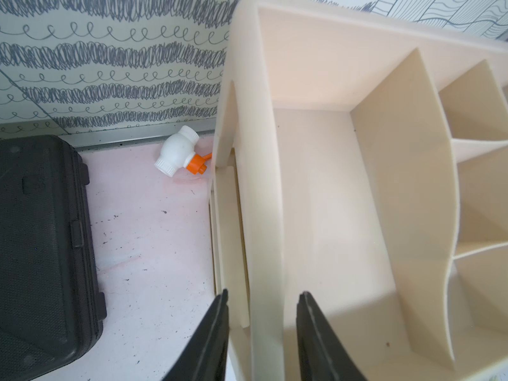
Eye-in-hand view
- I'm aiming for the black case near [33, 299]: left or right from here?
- Left, I think.
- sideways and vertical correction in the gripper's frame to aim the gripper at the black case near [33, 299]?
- You'd move 8.7 inches to the left and 3.8 inches down.
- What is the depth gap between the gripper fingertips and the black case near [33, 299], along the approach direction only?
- 2.9 inches from the fingertips.
